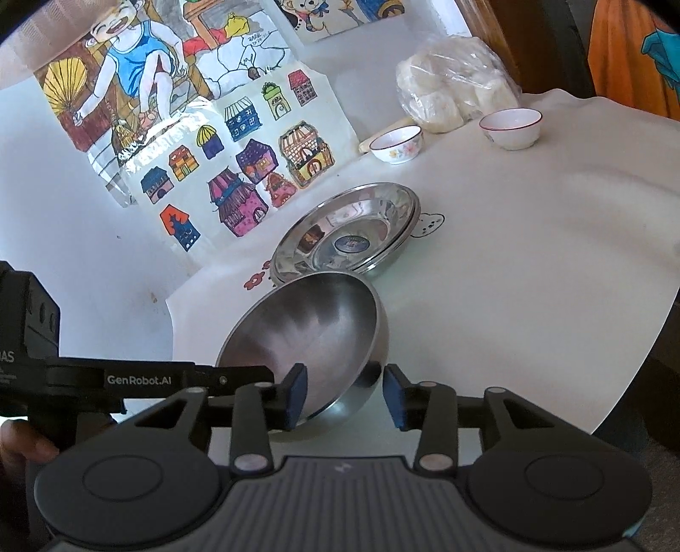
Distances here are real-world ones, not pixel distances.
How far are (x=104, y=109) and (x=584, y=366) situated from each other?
0.611 meters

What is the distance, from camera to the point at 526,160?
0.978 feet

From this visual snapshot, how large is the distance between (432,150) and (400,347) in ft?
1.128

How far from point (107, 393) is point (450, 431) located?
0.485ft

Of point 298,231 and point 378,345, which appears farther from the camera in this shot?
point 298,231

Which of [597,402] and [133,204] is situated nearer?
[597,402]

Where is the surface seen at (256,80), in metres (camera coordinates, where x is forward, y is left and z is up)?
(0.403, 0.137, 0.339)

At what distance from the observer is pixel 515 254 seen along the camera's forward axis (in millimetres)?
218

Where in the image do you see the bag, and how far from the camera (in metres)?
[455,89], 0.404 metres

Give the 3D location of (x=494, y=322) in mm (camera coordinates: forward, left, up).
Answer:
(189, -99, -18)

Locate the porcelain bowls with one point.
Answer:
(510, 128)

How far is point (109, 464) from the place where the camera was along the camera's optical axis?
44 millimetres

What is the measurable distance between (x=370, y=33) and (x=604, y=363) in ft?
2.021

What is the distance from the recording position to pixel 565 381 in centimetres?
13.8

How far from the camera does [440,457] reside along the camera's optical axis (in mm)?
57

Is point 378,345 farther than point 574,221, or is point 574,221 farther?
point 574,221

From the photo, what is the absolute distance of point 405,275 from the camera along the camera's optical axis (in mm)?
263

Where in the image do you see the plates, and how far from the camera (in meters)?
[347,238], 0.336 meters

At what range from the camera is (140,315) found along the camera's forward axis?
471 mm

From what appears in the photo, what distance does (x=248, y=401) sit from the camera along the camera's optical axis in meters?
0.082
